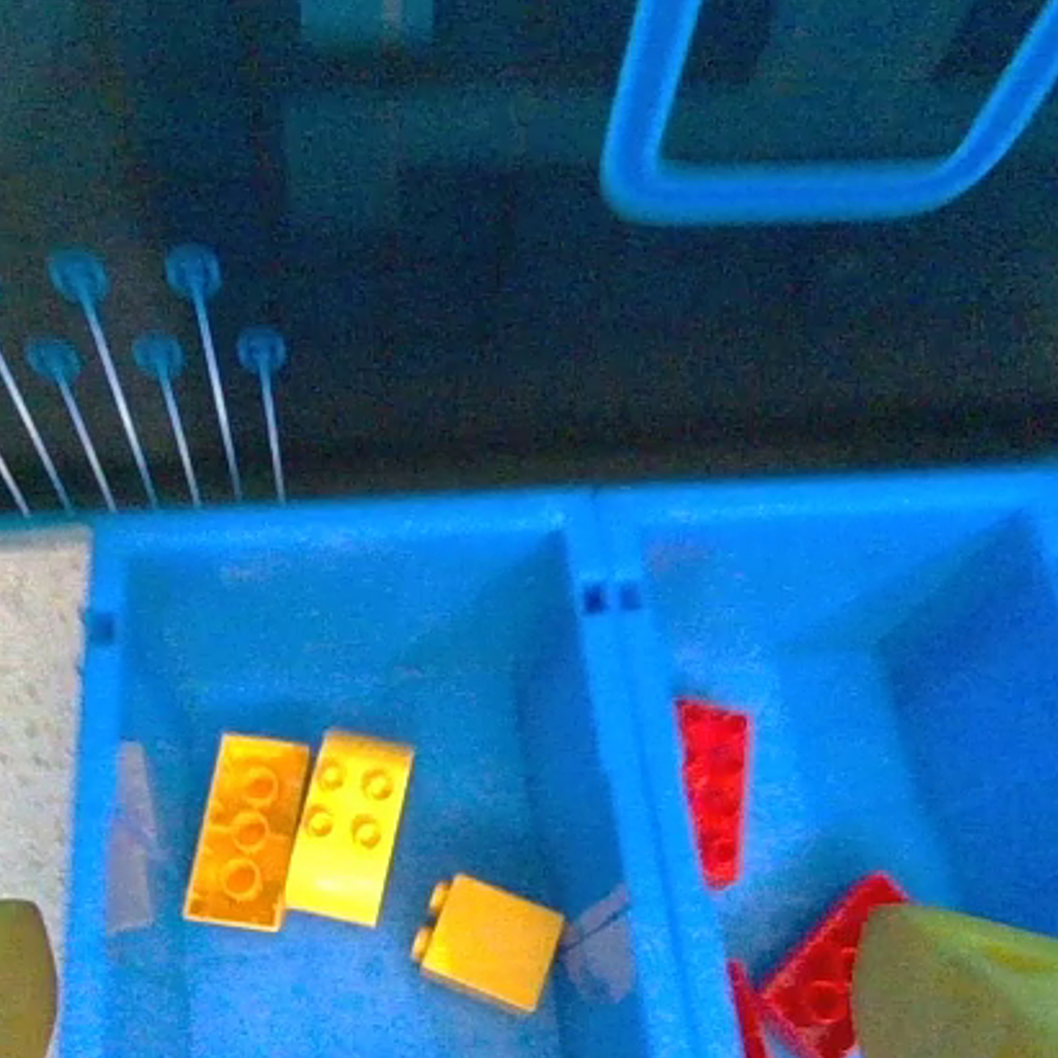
If the shorter yellow-orange block at pixel [243, 850] and the yellow lego at pixel [490, 946] traded places in a tray, with the yellow lego at pixel [490, 946] moving to where the shorter yellow-orange block at pixel [243, 850] is, which way in the image would the yellow lego at pixel [490, 946] move, left or right? Answer in JSON.
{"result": "left"}
Treating the picture as a map oriented with south at the top, which is further south: the red lego at pixel [711, 732] or the yellow lego at pixel [490, 946]? Answer in JSON.
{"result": "the red lego"}
Keeping the yellow lego at pixel [490, 946] visible while masking the red lego at pixel [711, 732], from which side of the image should a card slide in: right or left? Answer in JSON.
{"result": "right"}
If a tool must reach the shorter yellow-orange block at pixel [243, 850] from the side facing the red lego at pixel [711, 732], is that right or left, from the camera's view? Answer in JSON.
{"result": "right"}
